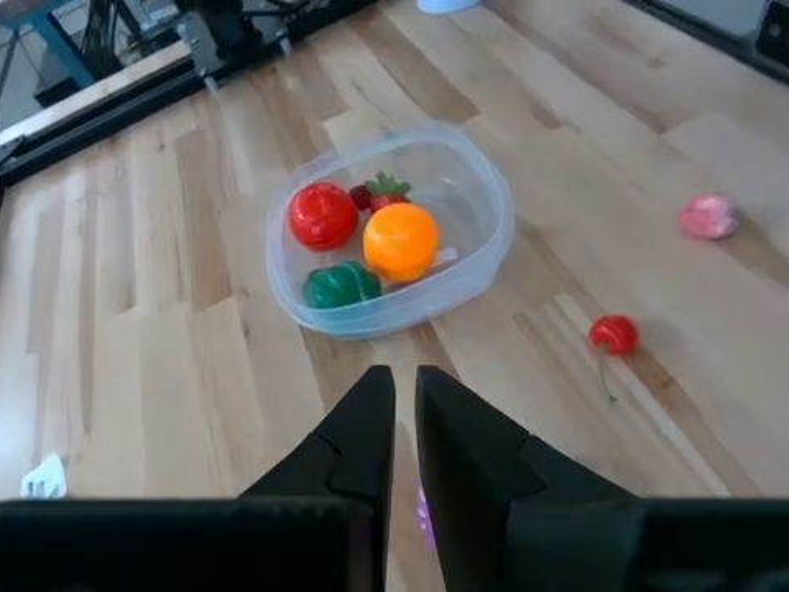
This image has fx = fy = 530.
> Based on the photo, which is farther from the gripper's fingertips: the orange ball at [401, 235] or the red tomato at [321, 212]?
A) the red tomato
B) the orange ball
A
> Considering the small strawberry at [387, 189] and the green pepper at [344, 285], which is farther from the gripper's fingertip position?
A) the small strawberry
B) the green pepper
A
